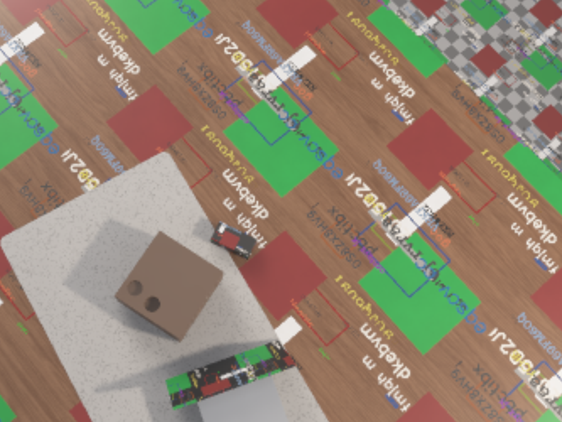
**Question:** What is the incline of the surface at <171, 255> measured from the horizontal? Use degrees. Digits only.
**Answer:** 0

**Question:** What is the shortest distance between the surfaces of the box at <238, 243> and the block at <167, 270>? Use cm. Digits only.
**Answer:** 3.4

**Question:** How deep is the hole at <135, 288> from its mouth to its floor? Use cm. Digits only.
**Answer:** 0.7

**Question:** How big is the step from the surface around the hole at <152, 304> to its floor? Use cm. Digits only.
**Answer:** 1.0

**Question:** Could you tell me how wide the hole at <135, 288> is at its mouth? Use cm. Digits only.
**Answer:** 2.1

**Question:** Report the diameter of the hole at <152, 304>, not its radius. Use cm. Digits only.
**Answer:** 2.1

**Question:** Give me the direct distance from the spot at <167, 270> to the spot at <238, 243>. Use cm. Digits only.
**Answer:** 11.0

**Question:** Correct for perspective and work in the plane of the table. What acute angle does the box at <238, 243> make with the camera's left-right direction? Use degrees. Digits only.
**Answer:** 24

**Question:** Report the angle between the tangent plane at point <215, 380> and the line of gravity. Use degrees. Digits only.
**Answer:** 28

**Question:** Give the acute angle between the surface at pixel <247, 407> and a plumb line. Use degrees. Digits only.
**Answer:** 90

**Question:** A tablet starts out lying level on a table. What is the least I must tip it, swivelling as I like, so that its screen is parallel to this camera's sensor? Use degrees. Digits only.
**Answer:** 17

